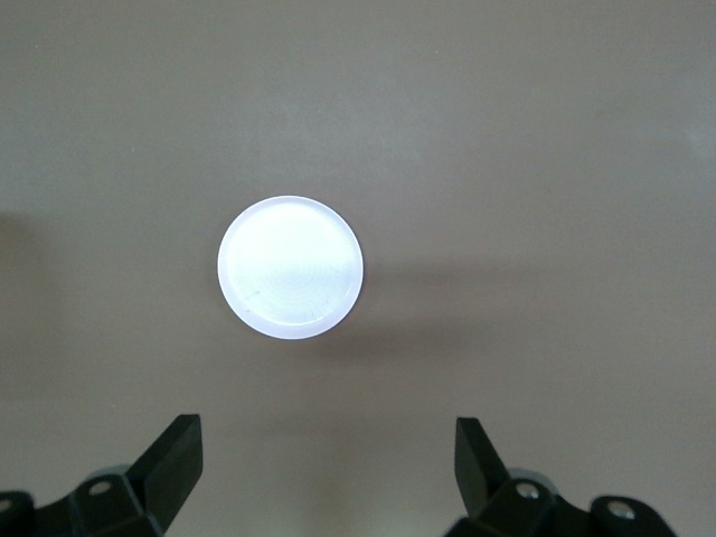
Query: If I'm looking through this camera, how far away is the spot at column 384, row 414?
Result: It's about 0.59m away.
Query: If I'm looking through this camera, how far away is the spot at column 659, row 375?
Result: It's about 0.58m away.
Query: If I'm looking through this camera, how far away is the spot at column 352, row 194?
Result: It's about 0.55m away.
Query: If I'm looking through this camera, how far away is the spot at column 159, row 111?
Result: It's about 0.53m away.
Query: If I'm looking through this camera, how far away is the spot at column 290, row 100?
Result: It's about 0.53m away.
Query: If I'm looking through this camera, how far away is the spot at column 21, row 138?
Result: It's about 0.54m away.
